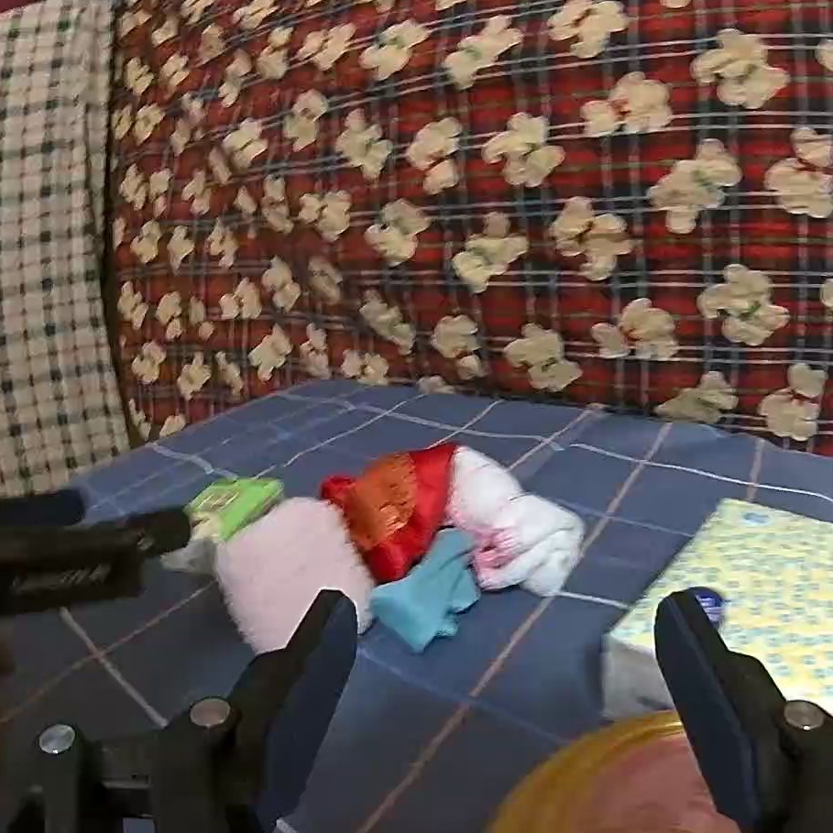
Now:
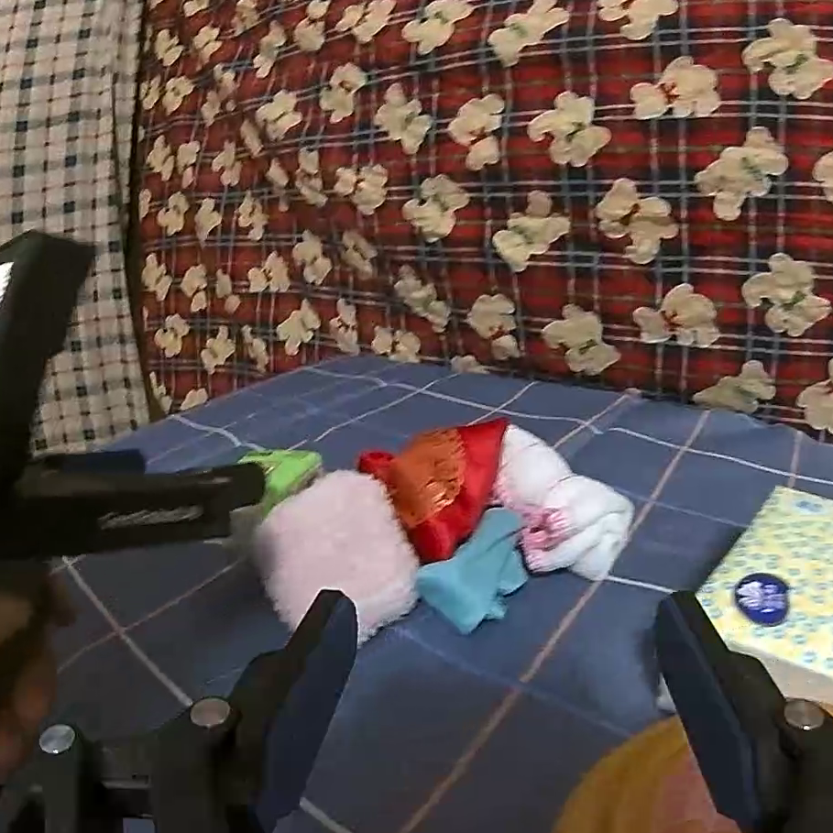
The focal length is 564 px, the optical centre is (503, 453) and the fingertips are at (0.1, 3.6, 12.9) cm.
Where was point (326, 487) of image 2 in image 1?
[284, 514]
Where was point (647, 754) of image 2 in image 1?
[577, 763]
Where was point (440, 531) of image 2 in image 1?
[393, 553]
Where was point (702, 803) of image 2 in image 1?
[634, 808]
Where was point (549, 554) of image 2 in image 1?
[499, 572]
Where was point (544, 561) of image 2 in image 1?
[495, 579]
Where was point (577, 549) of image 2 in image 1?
[526, 567]
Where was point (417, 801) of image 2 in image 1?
[370, 808]
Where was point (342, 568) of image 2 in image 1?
[299, 591]
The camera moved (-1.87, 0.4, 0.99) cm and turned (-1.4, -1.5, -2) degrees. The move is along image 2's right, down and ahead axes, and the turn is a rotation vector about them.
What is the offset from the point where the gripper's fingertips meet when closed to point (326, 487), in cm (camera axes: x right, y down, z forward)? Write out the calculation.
In image 1: (284, 514)
Lens distortion: too large to triangulate
Depth ≈ 24.3 cm
Right of the camera ≈ -7.9 cm
Down from the camera ≈ 1.5 cm
From the fingertips = (right, down, depth) - fingertips = (-7.9, 1.5, 24.3) - (0.1, 3.6, 12.9) = (-8.0, -2.1, 11.4) cm
Between the fingers? no
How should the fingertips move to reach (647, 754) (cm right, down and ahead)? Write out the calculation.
In image 1: (577, 763)
Lens distortion: too large to triangulate
Depth ≈ 13.9 cm
Right of the camera ≈ 4.0 cm
Down from the camera ≈ 8.5 cm
From the fingertips = (right, down, depth) - fingertips = (4.0, 8.5, 13.9) - (0.1, 3.6, 12.9) = (3.9, 4.9, 1.0) cm
Between the fingers? no
